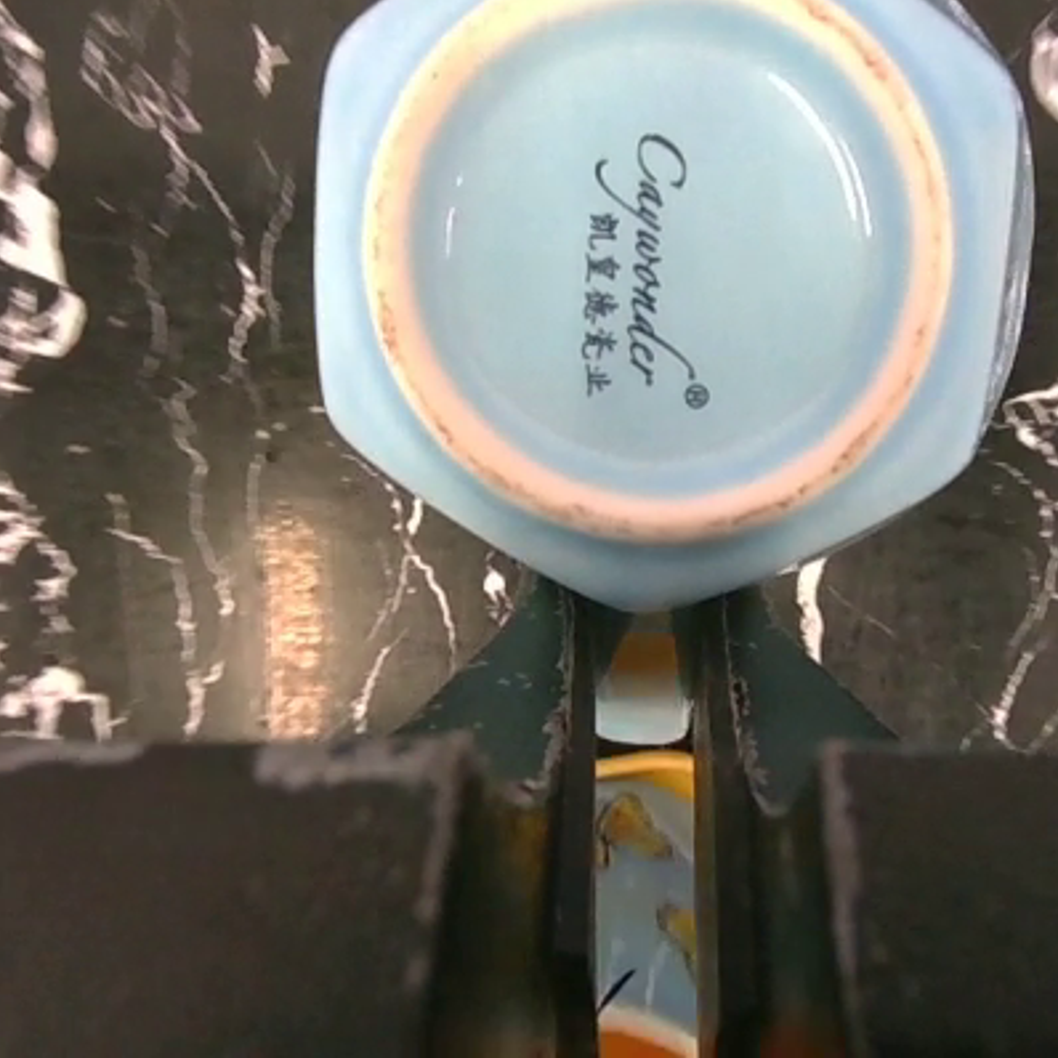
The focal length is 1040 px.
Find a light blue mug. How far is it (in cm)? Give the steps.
Pixel: (673, 168)
Opposite edges: (317, 232), (1030, 232)
Apparent size = 1030 − 317 = 713 px
Physical size ≈ 5.6 cm
Depth = focal length × physical size ÷ apparent size = 1040 × 5.6 ÷ 713 = 8.2 cm
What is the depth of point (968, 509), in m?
0.304
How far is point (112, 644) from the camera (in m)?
0.304
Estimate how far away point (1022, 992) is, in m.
0.030
